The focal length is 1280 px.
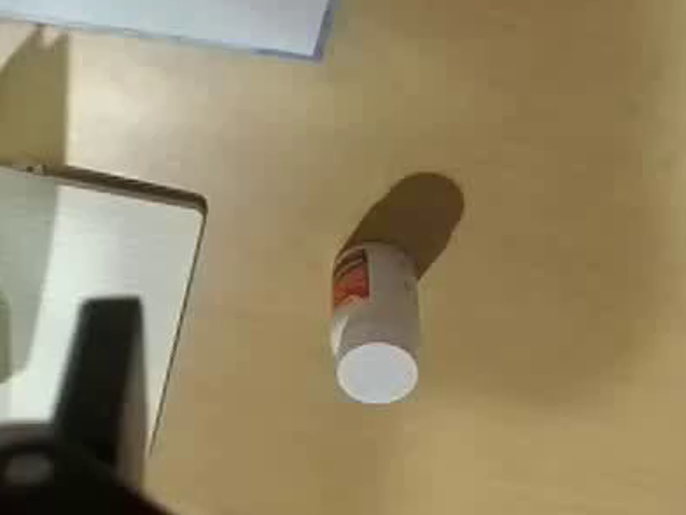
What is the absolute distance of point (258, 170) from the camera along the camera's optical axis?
0.728 m

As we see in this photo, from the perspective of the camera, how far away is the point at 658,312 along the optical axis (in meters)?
0.794

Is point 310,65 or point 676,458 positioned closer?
point 310,65

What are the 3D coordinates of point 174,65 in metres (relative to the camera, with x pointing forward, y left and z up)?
(0.688, 0.092, 0.104)

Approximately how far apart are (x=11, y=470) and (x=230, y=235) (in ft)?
2.107

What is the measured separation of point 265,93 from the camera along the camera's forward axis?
27.54 inches

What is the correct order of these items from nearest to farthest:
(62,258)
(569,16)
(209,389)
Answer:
(569,16) < (62,258) < (209,389)

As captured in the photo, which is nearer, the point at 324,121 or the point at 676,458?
the point at 324,121

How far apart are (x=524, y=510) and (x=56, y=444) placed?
80.3cm

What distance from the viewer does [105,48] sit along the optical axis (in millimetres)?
681

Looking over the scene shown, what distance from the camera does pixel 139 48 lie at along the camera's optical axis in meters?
0.681

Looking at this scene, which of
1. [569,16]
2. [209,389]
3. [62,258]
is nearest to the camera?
[569,16]

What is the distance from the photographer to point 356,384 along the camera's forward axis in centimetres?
70.0

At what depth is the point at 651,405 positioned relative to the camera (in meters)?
0.838

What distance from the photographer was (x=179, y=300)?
772 mm

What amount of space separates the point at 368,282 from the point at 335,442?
0.575ft

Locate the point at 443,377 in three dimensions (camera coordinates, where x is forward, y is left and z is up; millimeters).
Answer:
(821, -63, -76)

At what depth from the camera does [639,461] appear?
867 millimetres

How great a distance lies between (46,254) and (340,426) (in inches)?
8.95

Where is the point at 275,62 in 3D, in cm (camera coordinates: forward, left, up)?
(68.8, 3.7, 10.5)

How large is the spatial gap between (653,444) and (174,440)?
31.4 cm

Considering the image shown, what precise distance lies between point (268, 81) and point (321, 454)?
28.1cm
